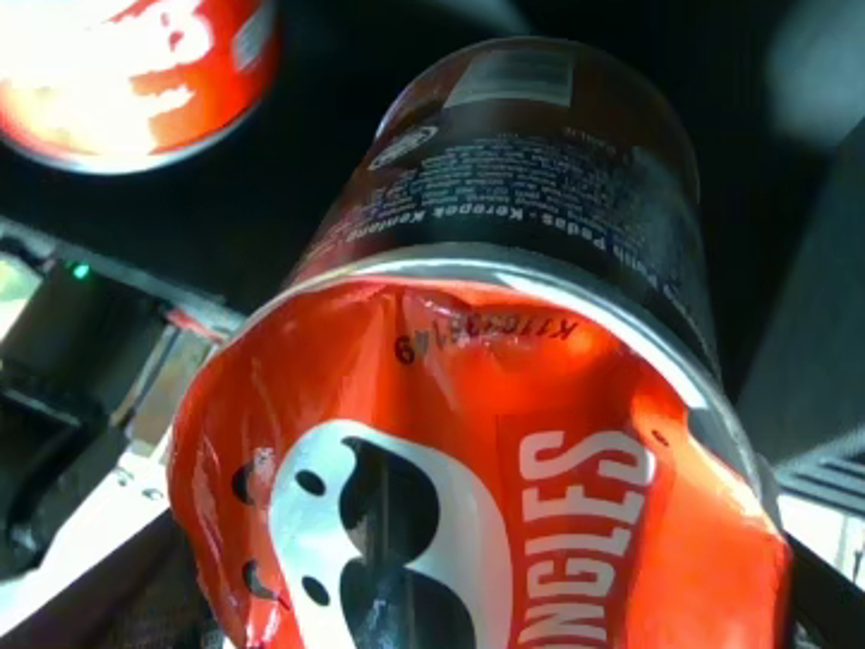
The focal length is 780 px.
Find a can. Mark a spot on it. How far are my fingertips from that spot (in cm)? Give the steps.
Where the fingertips would meet: at (444, 552), depth ≈ 9.5 cm
Can: at (470, 508), depth ≈ 7.4 cm
Ahead = object depth − fingertip depth = 7.4 − 9.5 = -2.1 cm
Right of the fingertips ≈ 0.3 cm
Down from the fingertips ≈ -1.2 cm
Distance = √(ahead² + right² + down²) = √((-2.1)² + 0.3² + (-1.2)²) = 2.4 cm
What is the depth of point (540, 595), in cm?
7.3
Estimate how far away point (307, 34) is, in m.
0.20
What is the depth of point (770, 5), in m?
0.14
